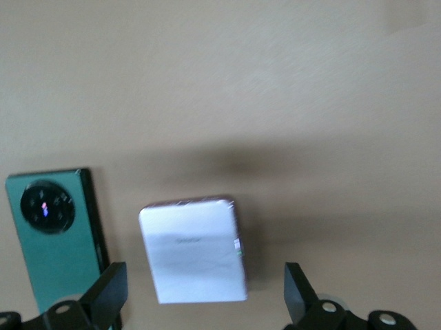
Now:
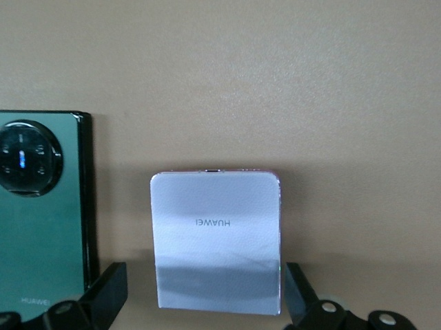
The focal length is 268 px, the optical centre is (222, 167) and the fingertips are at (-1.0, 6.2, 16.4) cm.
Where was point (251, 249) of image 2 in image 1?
[218, 257]
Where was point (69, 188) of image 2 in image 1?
[81, 225]
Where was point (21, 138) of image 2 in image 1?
[42, 193]
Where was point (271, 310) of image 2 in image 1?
[239, 297]
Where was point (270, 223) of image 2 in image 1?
[228, 237]
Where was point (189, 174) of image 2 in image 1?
[166, 208]
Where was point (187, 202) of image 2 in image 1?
[167, 228]
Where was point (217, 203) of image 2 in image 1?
[188, 227]
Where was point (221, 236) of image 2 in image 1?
[194, 250]
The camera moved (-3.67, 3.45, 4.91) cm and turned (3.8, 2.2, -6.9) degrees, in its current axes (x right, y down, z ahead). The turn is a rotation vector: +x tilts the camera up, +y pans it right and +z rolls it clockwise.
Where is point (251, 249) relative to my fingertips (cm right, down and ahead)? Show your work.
In image 1: (218, 257)
Lens distortion: small
Corrected for the turn = (218, 257) rotated by (-3.8, -2.2, 6.9) degrees = (195, 276)
Parallax in x = 195 − 251 = -56 px
Pixels from centre = 195 − 222 = -27 px
Depth = (focal length × move right − pixels from centre × move ahead) / parallax = (268 × (-3.67) − (-27) × 4.91) / (-56) = (-983.56 − (-132.57)) / (-56) = -850.99 / (-56) = 15.2 cm
Right of the camera = (x − centre x) × depth / focal length = (251 − 222) × 15.2 / 268 = 1.6 cm
Down from the camera = (y − centre y) × depth / focal length = (249 − 167) × 15.2 / 268 = 4.7 cm
Offset = (right, down, depth) − fingertips = (1.6, 4.7, 15.2) − (-1.0, 6.2, 16.4) = (2.6, -1.5, -1.2) cm
Would closing now pinch that exact spot? maybe
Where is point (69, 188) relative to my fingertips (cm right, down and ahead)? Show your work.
In image 1: (81, 225)
Lens distortion: small
Corrected for the turn = (81, 225) rotated by (-3.8, -2.2, 6.9) degrees = (58, 227)
Parallax in y = 227 − 188 = 39 px
Pixels from centre = 227 − 167 = 60 px
Depth = (focal length × move down − pixels from centre × move ahead) / parallax = (268 × 3.45 − 60 × 4.91) / 39 = (924.6 − 294.6) / 39 = 630 / 39 = 16.2 cm
Right of the camera ≈ -9.4 cm
Down from the camera ≈ 1.2 cm
Offset = (right, down, depth) − fingertips = (-9.4, 1.2, 16.2) − (-1.0, 6.2, 16.4) = (-8.4, -5.0, -0.2) cm
Would closing now pinch that exact spot? no
